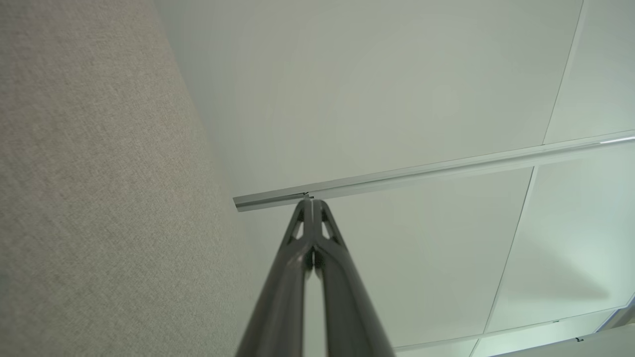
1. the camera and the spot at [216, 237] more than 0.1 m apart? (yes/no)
Yes
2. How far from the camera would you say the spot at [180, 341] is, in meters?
Around 0.23 m
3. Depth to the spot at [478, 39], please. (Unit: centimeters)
Around 50 cm
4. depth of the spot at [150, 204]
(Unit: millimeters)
Around 225 mm
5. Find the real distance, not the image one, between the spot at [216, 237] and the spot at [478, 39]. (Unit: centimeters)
Around 63 cm
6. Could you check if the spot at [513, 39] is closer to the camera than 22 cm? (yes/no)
No
